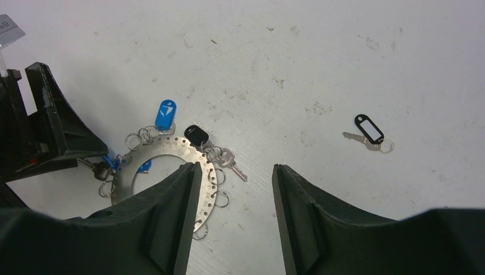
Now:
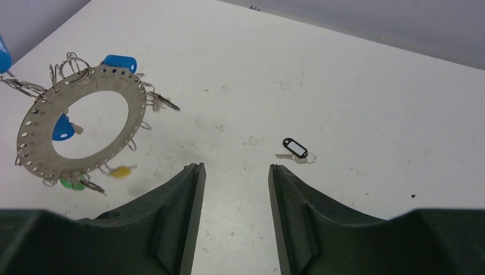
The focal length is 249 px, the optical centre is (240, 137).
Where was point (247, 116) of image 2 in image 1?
[316, 75]
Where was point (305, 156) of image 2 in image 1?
[379, 143]
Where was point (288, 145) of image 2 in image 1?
[361, 123]
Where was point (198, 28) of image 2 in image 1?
out of view
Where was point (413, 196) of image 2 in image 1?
out of view
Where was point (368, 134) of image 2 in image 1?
[467, 132]
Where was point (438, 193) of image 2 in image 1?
out of view
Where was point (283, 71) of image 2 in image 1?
[374, 22]
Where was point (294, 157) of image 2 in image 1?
[365, 140]
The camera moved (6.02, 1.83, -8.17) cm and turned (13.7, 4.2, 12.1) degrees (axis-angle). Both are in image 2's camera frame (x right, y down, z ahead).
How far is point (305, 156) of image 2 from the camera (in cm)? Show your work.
Same point in image 1: (379, 143)
Lens distortion: small
Without the rotation = (379, 143) rotated by (-13.7, -4.2, -12.1) degrees = (363, 175)
Disparity in x = 363 - 305 = 58 px
Pixels from centre = 363 - 240 = 123 px
Depth = (focal length * move right - pixels from centre * move ahead) / disparity = (249 * 6.02 - 123 * (-8.17)) / 58 = (1498.98 - (-1004.91)) / 58 = 2503.89 / 58 = 43.2 cm
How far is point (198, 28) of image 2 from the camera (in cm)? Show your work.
Same point in image 1: out of view, so can't triangulate
Depth ≈ 60.5 cm
